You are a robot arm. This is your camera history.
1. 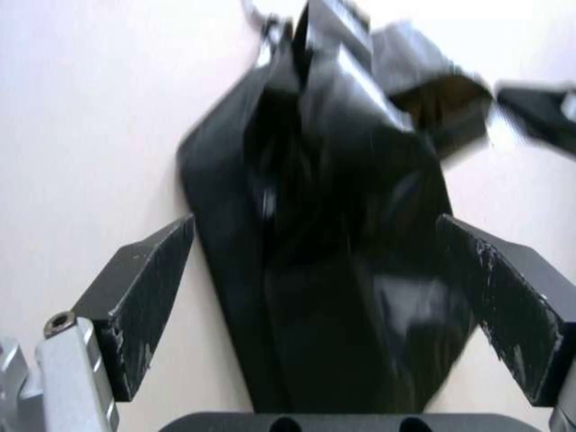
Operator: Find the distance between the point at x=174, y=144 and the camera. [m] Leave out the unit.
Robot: 0.306
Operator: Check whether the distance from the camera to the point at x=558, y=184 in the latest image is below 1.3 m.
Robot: Yes
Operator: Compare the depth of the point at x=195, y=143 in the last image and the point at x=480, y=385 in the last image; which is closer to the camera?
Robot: point at x=195, y=143 in the last image
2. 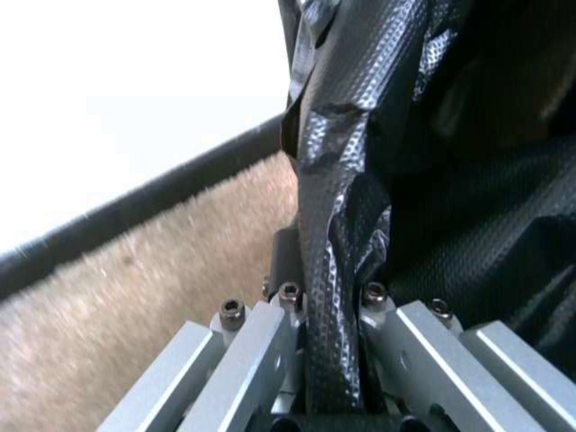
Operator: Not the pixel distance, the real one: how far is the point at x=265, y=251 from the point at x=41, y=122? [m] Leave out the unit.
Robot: 0.245
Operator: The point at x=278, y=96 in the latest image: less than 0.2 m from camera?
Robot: No
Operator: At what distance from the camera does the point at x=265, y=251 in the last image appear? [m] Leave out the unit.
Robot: 0.385
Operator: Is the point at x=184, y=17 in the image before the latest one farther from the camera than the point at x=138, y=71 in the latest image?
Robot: Yes
